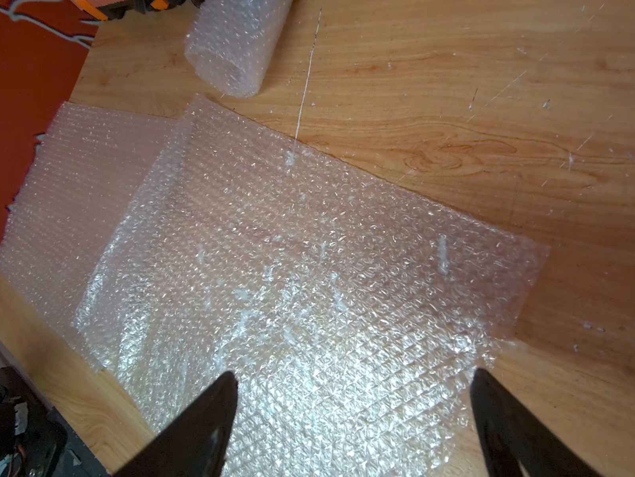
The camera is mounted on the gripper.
How far ahead along the tool axis is the bubble wrap at (232,37) from the TCP?
Answer: 0.252 m
left/right distance from the fingertips to the bubble wrap at (232,37)
Answer: 0.124 m left
Gripper-frame vertical error to the bubble wrap at (232,37)?
Answer: 0.131 m up
